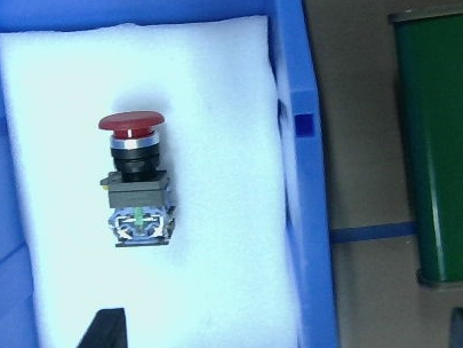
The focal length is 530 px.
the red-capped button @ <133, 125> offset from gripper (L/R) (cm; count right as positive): -8
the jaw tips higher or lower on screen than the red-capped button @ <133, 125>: lower
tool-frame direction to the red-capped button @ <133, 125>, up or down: up
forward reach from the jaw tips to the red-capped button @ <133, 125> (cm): 15
